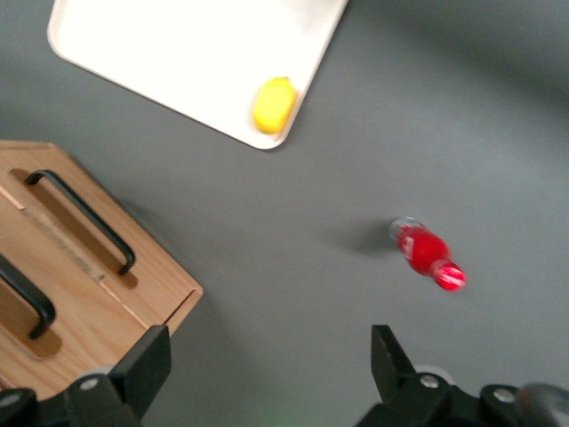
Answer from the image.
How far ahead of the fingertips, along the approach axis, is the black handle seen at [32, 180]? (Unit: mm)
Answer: Roughly 281 millimeters
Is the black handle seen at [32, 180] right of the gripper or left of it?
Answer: Left
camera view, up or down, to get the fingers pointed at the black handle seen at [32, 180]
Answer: Up
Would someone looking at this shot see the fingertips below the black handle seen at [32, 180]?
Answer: Yes
